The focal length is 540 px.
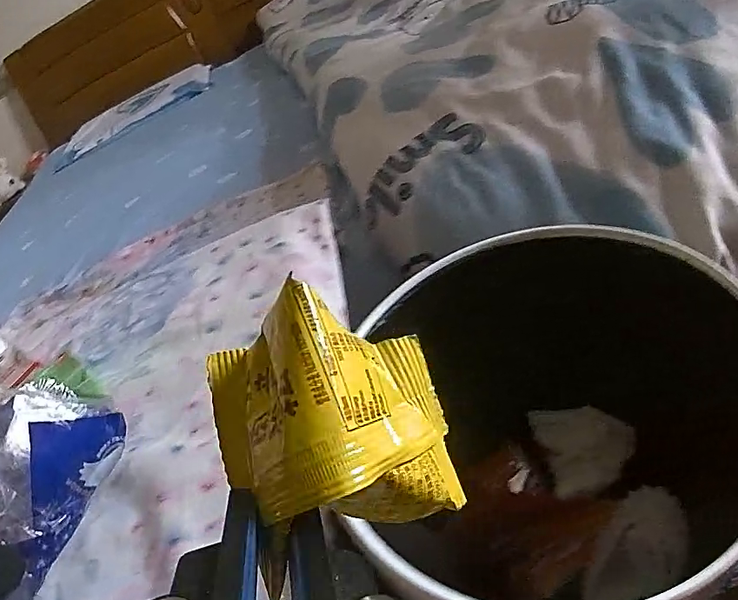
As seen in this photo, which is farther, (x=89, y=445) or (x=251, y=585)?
(x=89, y=445)

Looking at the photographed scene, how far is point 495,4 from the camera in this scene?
0.669 meters

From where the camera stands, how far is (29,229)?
1.234 metres

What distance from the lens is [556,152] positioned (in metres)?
0.383

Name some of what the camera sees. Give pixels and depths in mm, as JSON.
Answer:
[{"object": "bin", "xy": [428, 580], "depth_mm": 150}]

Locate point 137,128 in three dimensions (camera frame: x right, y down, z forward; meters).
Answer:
(-0.771, -0.620, 1.673)

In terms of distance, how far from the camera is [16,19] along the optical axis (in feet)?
5.967

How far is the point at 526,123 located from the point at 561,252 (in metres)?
0.188

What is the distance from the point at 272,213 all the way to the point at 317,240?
0.279 m

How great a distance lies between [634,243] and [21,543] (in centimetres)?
30.6

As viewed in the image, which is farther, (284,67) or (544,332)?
(284,67)

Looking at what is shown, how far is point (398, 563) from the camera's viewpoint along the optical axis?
0.157 m

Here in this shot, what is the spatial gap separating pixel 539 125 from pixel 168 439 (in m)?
0.359

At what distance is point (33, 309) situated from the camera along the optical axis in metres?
0.707

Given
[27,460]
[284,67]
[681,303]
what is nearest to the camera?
[27,460]

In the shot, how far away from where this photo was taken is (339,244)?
507 mm

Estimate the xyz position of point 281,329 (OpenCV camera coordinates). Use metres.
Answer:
(-0.019, 0.006, 0.114)

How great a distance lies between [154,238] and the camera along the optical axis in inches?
29.33
